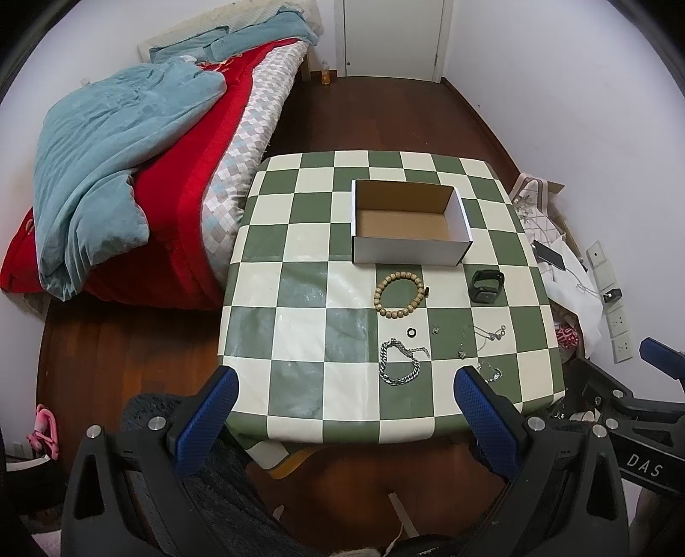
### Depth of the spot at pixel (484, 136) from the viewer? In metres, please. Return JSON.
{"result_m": 1.344}

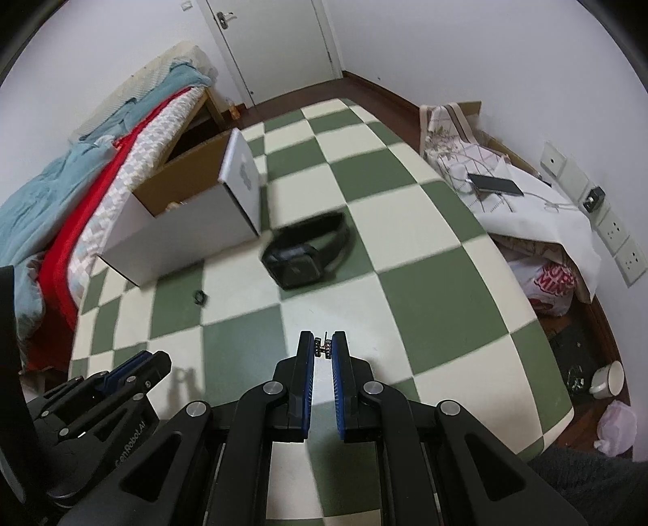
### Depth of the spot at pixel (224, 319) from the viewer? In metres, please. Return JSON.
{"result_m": 0.195}

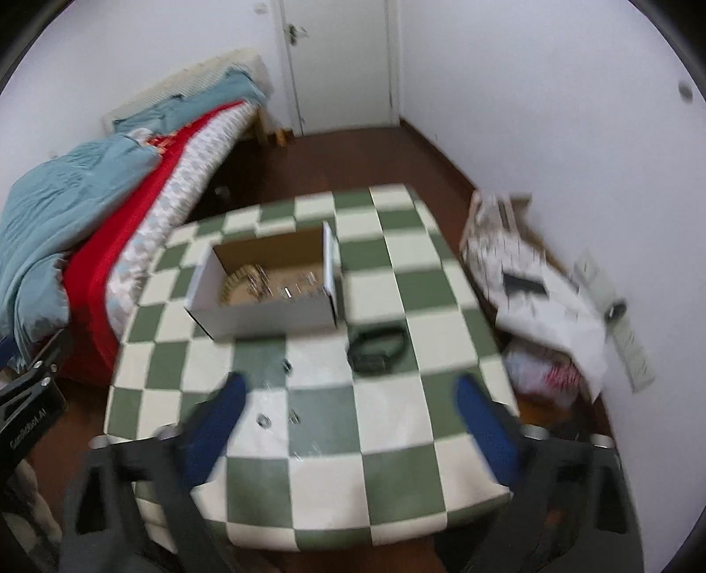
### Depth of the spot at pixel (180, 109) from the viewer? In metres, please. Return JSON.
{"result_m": 1.308}

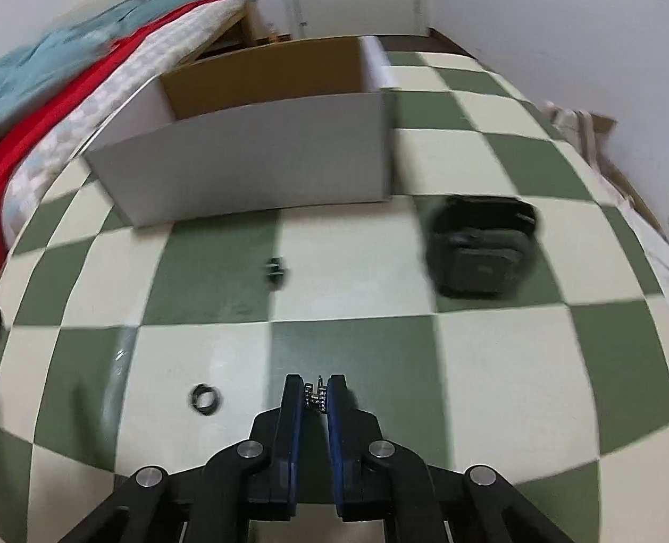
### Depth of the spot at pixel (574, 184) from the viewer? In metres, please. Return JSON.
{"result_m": 0.196}

